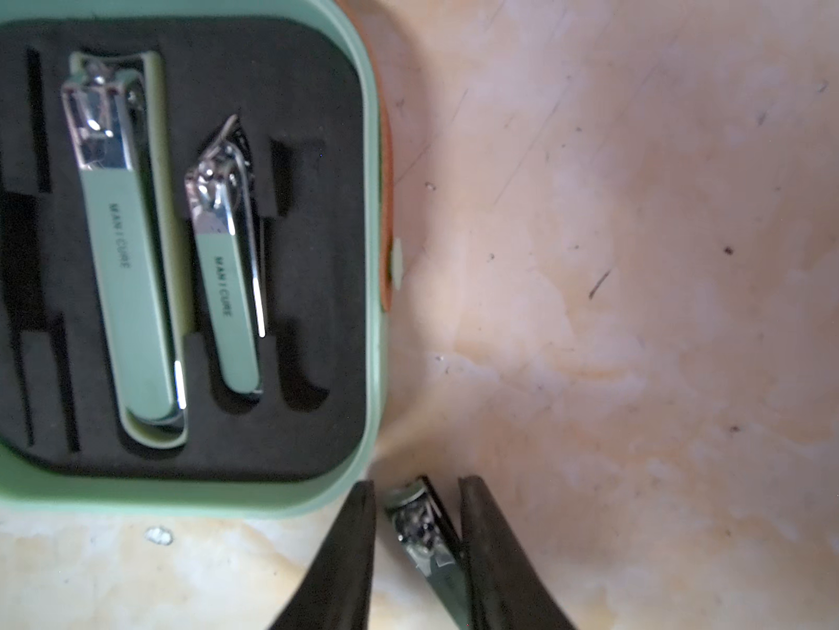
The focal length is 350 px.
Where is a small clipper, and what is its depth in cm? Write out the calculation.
Pixel: (219, 180)
Edge pixels: (199, 260), (258, 252)
Size in pixels = √((258 - 199)² + (260 - 252)²) = 60 px
Actual size ≈ 1.4 cm
Depth = focal length · actual size / size in pixels = 350 · 1.4 / 60 = 8.2 cm
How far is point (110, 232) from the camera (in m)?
0.083
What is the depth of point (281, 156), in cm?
8.2
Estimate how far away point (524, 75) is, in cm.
9.0
